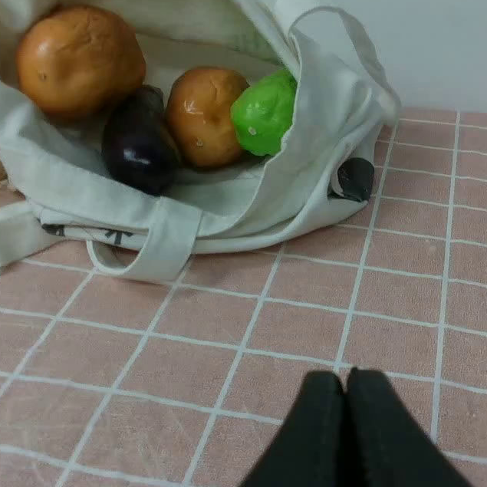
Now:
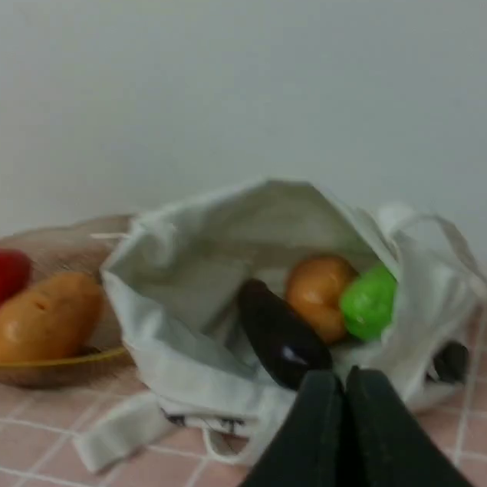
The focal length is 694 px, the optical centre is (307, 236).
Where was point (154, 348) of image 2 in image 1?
[21, 147]
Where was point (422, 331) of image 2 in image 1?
[330, 143]
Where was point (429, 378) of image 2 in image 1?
[332, 193]
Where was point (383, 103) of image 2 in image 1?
out of view
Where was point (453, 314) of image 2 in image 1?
[358, 124]
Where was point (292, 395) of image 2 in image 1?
[186, 206]
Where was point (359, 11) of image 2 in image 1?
out of view
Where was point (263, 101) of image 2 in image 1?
out of view
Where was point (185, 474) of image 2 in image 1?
[66, 287]
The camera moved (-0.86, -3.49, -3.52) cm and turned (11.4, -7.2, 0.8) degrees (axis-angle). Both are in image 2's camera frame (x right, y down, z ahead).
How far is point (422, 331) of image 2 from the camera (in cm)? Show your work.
Match in image 1: (330, 143)
Lens distortion: small
Corrected for the turn = (330, 143) rotated by (-11.4, 7.2, -0.8) degrees = (418, 281)
Disparity in y = 281 − 331 = -50 px
Pixels from centre = 281 − 236 = 45 px
Depth = (focal length × move down − pixels from centre × move ahead) / disparity = (694 × (-3.49) − 45 × (-3.52)) / (-50) = (-2422.06 − (-158.4)) / (-50) = -2263.66 / (-50) = 45.3 cm
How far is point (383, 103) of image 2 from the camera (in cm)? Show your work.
Match in image 1: out of view, so can't triangulate
Estimated depth ≈ 57.2 cm
